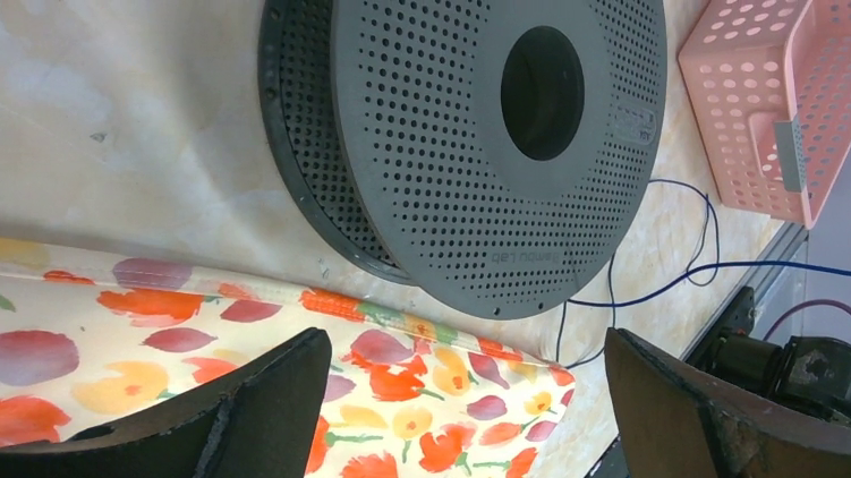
tcp to the floral cloth at pixel [109, 329] along the approach axis, how far
I need it in cm.
1

tcp to the pink basket at pixel [783, 59] along the approach axis, how far
I need it in cm.
24

For the pink basket at pixel [783, 59], what's the left/right correction for the gripper in cm? Count right as positive.
+22

In the left-right direction, how far is the floral cloth at pixel [109, 329] from the fingers in cm? Use signs: + is right.
-12

